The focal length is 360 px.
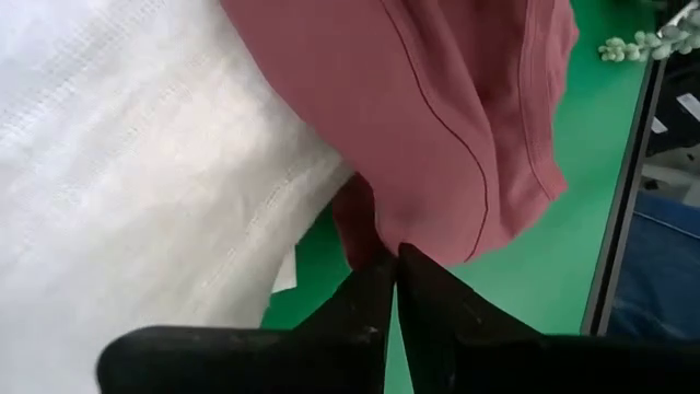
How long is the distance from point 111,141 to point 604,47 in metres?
0.280

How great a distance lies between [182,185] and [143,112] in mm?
19

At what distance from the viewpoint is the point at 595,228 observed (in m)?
0.208

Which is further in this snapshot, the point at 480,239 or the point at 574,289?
the point at 574,289

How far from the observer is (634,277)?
44.0cm

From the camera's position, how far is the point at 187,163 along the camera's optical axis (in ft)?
0.287

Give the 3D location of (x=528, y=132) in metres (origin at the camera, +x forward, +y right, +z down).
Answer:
(0.135, 0.067, -0.026)

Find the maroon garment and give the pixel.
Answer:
(385, 238)

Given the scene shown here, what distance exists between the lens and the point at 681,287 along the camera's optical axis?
16.75 inches

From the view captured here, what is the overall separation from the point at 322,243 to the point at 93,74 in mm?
94

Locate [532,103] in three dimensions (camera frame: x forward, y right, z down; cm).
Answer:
(13.2, 6.7, -3.6)

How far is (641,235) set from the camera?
0.437 meters

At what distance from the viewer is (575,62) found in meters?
0.225

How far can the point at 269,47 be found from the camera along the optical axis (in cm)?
9.2

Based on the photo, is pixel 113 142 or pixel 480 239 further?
pixel 480 239

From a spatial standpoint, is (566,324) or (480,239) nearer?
(480,239)

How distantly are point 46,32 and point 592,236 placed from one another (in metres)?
0.249

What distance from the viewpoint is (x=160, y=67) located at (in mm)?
83
